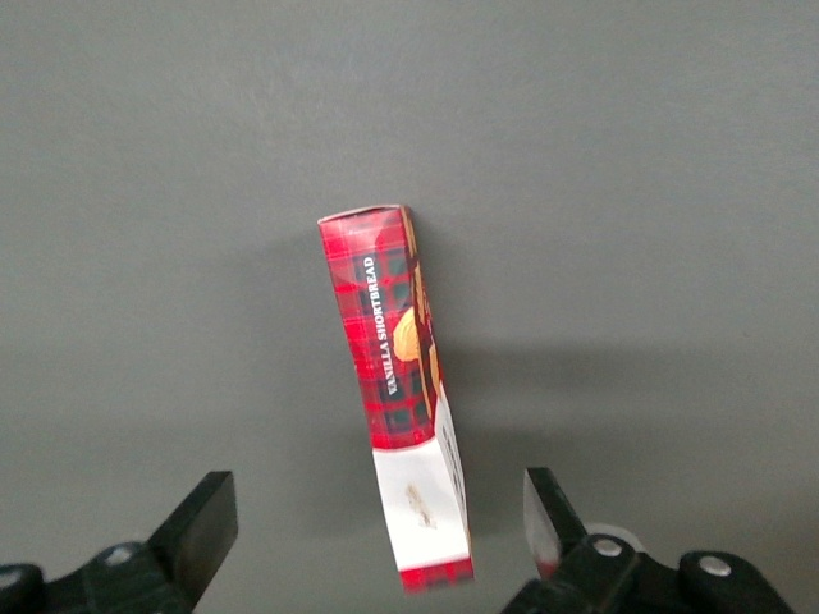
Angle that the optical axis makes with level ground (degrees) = 79°
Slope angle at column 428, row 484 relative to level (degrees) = 6°
